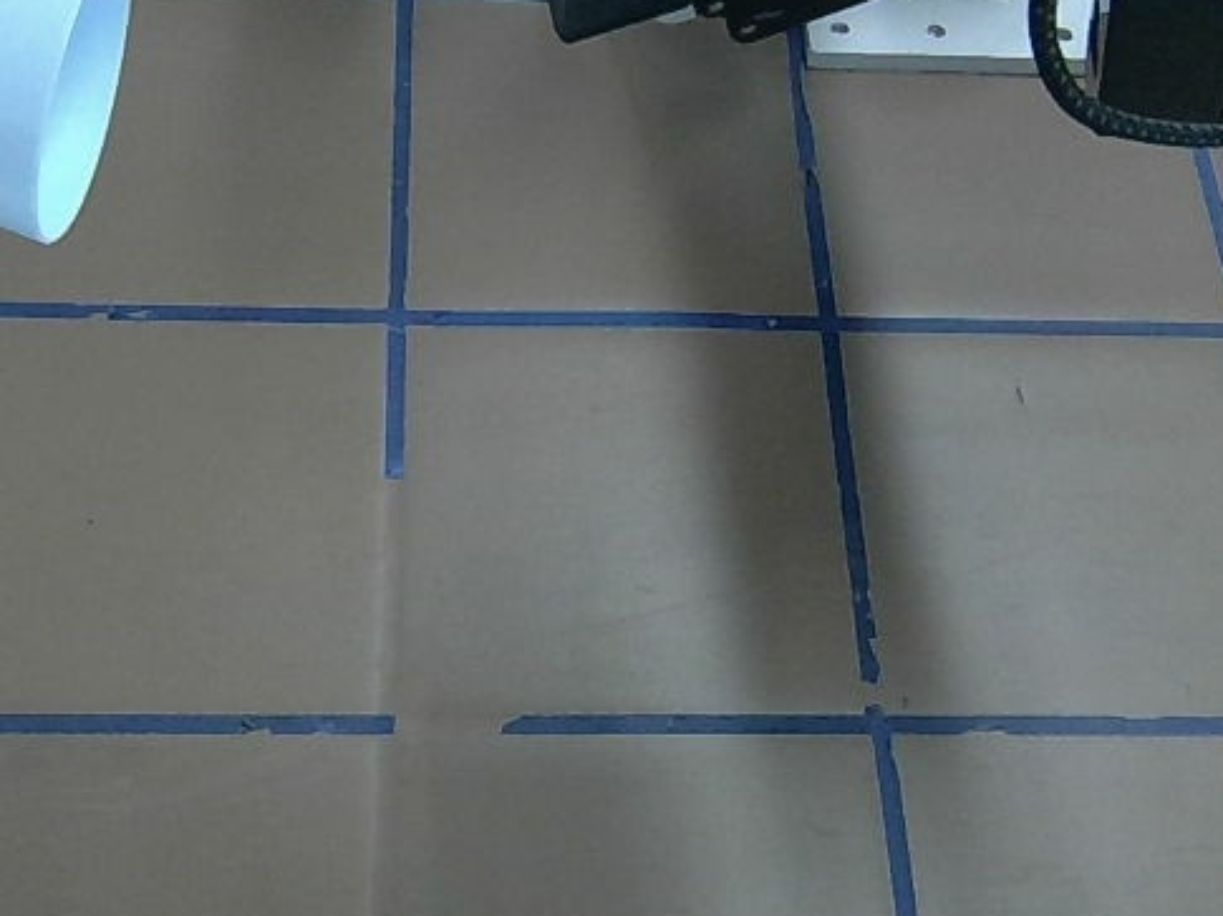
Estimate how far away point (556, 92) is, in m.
1.050
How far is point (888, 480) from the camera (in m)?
0.933
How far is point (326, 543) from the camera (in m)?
0.900
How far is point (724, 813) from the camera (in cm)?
83.6
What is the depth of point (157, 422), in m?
0.930
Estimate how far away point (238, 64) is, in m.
1.049
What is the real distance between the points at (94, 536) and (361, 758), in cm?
18.6
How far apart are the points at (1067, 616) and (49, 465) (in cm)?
53.0
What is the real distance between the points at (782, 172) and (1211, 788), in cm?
41.5
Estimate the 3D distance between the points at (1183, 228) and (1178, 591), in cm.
24.4
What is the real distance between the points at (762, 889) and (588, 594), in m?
0.171
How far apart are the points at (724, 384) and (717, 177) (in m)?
0.148
